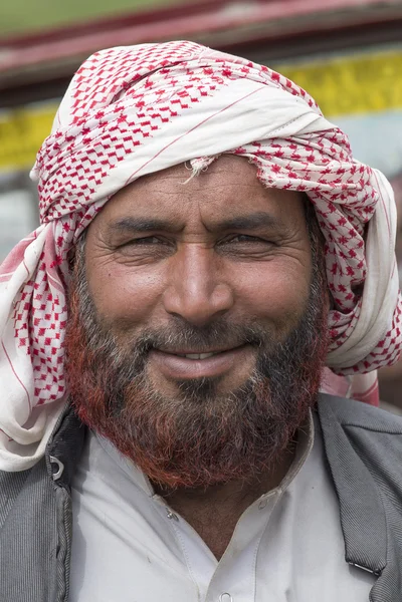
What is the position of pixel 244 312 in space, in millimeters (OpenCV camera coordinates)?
(113, 30, 4180)

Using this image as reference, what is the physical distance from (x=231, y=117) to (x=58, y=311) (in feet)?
2.72

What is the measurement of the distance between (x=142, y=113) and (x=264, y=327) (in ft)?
2.13

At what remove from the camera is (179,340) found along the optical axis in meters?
4.11

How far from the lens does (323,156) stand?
449cm

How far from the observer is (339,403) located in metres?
5.13

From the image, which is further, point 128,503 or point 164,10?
point 164,10

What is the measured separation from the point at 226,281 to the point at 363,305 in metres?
0.88

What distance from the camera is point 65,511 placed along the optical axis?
4133mm

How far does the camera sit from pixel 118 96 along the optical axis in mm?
4437

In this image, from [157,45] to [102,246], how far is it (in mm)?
655

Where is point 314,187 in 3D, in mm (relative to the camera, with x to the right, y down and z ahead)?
(301, -304, 4293)

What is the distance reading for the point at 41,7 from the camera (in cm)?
920

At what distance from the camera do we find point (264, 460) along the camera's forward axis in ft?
14.7

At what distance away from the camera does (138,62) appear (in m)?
4.45

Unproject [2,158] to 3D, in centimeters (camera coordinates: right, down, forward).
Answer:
(-113, -82, 919)

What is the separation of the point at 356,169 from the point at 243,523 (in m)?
1.03

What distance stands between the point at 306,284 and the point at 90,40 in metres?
4.21

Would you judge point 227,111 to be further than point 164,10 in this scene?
No

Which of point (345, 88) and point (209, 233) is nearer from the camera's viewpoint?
point (209, 233)

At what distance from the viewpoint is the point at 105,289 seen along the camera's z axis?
438 centimetres
